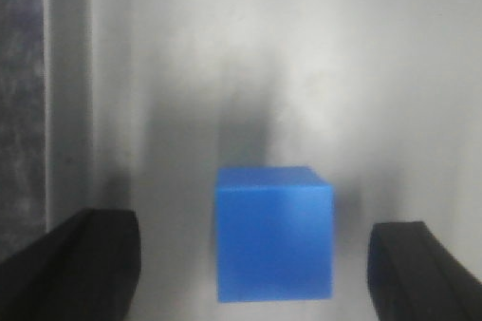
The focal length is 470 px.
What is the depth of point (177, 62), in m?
0.165
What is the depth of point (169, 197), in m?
0.169
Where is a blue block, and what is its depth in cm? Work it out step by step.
Location: (273, 210)
Edge pixels: (216, 234), (332, 234)
Size in the image = 332 - 216 = 116 px
True size ≈ 3.4 cm
Depth = focal length * true size / size in the image = 470 * 3.4 / 116 = 13.8 cm
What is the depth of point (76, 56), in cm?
16.3
